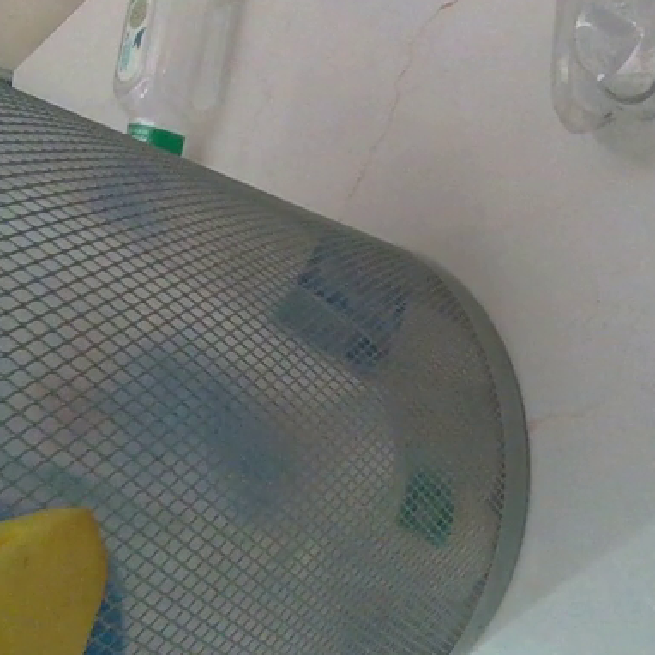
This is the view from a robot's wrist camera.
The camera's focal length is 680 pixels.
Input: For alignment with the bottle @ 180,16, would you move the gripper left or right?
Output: Left
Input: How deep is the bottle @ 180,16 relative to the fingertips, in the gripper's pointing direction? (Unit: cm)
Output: 40.8 cm
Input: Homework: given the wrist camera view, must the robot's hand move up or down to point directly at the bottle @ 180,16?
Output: Up
